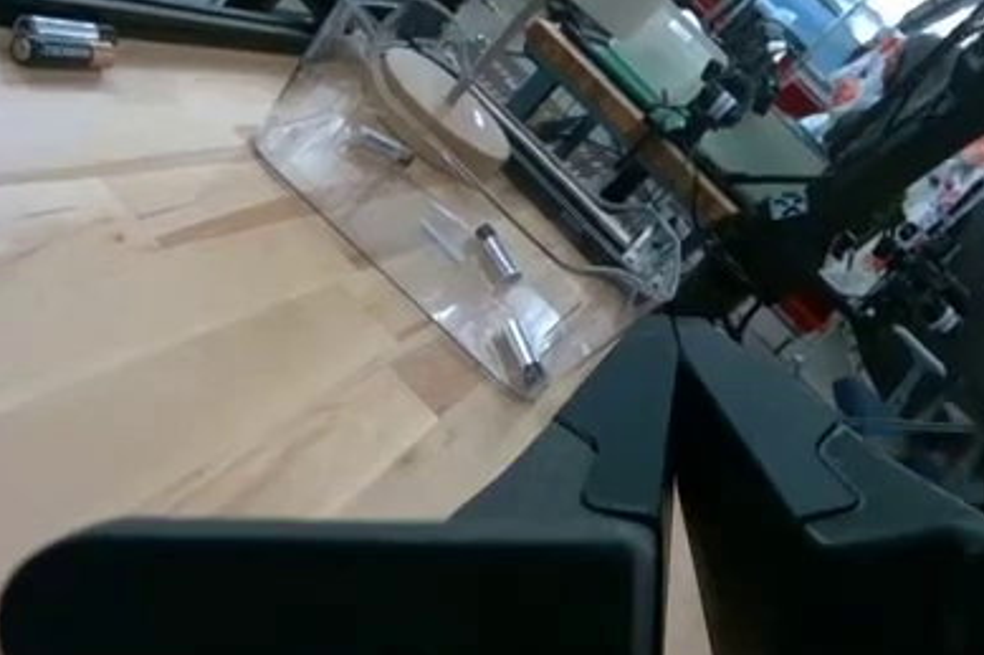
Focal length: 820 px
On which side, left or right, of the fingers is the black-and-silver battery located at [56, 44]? It's left for the black-and-silver battery located at [56, 44].
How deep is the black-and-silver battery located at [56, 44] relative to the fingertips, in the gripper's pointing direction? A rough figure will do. That'd be 11 inches.
